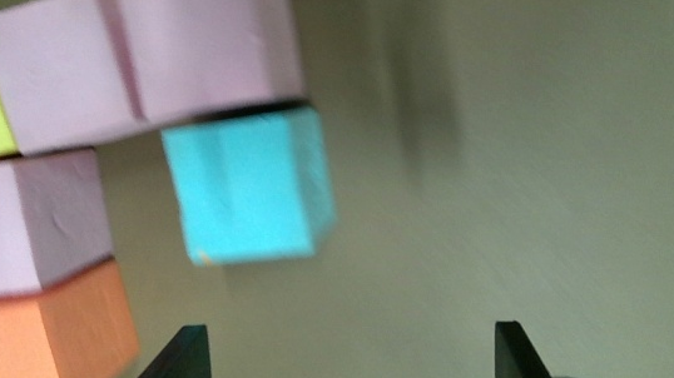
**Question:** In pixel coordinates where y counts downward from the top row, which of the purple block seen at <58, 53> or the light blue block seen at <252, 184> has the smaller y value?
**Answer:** the purple block

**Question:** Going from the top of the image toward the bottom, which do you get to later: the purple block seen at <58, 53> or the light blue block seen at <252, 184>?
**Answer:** the light blue block

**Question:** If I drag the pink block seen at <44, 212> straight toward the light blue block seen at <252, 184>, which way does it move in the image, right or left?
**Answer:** right

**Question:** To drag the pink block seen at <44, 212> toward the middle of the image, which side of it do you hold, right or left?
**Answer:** right

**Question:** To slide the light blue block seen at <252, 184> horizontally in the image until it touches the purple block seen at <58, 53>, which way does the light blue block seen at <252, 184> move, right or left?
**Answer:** left

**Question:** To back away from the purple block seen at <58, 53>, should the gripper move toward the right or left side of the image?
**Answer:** right

